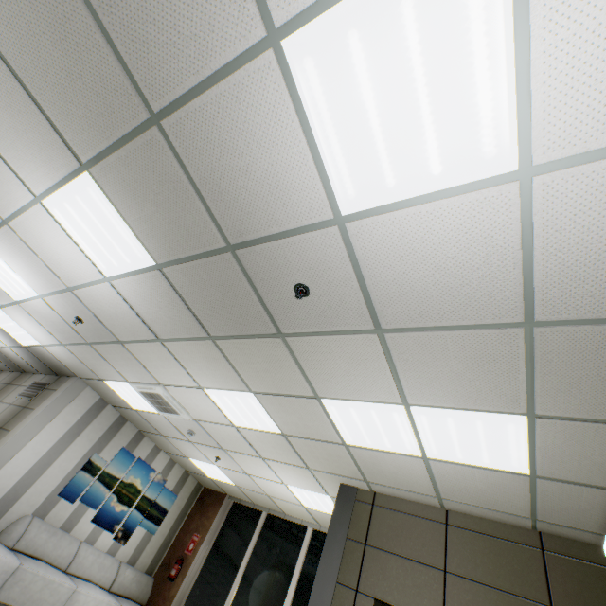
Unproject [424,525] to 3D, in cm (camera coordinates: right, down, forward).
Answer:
(163, 298, 407)

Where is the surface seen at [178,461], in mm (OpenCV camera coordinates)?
(-3393, 4322, 8258)

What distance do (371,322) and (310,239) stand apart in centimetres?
85

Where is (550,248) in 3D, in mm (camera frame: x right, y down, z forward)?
(1353, -297, 1655)

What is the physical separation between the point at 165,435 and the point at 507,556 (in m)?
6.59

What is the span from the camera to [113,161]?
240 cm

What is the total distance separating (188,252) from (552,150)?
2.58 metres

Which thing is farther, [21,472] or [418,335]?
[21,472]

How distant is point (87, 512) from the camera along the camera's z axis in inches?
259

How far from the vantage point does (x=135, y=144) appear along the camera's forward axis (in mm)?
2221

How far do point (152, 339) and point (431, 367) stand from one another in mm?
3533

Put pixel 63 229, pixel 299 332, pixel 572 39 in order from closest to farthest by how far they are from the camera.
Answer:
pixel 572 39, pixel 299 332, pixel 63 229

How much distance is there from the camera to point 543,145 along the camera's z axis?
140 cm

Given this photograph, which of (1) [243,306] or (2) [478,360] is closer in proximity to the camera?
(2) [478,360]

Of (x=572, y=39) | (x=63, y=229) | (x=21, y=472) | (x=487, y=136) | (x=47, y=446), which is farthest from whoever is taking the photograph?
(x=47, y=446)

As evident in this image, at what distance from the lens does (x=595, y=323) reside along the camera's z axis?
1.83m

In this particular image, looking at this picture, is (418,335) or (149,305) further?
(149,305)

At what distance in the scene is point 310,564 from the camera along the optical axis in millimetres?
6676

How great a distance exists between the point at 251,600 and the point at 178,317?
23.0 feet

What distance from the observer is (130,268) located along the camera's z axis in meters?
3.26

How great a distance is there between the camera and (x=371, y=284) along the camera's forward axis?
7.34ft

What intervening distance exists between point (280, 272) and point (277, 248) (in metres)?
0.22

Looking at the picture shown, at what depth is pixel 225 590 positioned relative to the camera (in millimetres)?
6922
